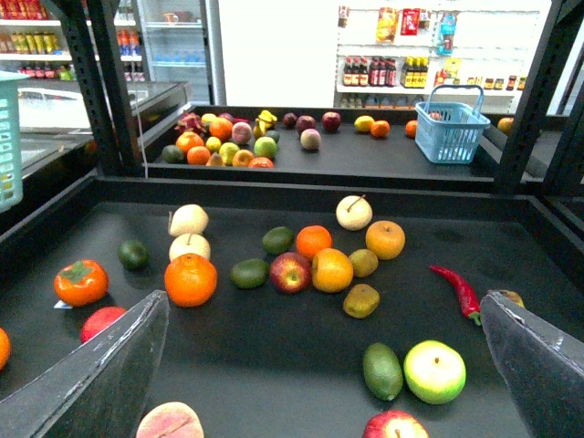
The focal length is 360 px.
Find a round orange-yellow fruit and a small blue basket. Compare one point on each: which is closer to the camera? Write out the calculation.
Round orange-yellow fruit: pixel (330, 270), depth: about 68.7 cm
Small blue basket: pixel (446, 132), depth: about 130.7 cm
Compare the depths: 68.7 < 130.7
Answer: round orange-yellow fruit
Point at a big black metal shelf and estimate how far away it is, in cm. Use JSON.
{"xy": [511, 237], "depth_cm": 89.1}
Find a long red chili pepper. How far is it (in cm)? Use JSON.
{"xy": [458, 290], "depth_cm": 70.3}
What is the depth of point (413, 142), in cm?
154.9
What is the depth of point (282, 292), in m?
0.715
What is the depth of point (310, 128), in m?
1.588
